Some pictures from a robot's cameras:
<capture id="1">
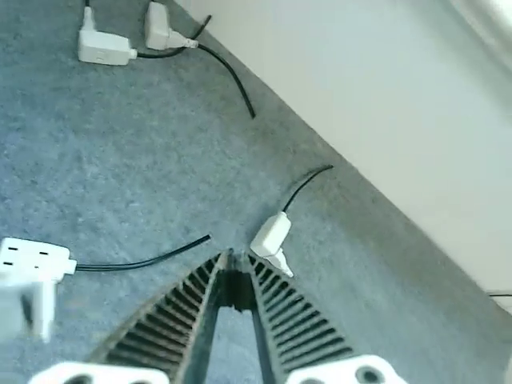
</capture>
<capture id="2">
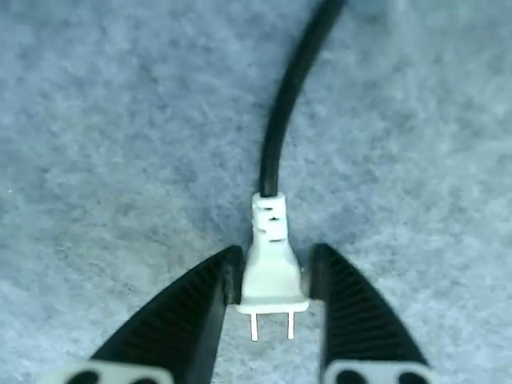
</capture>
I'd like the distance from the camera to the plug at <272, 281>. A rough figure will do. approximately 4 in
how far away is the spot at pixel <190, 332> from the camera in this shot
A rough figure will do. approximately 3 in
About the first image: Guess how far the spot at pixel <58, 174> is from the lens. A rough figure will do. approximately 14 in
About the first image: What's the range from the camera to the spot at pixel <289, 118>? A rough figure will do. approximately 20 in
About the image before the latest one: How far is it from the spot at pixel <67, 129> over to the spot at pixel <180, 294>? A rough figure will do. approximately 13 in
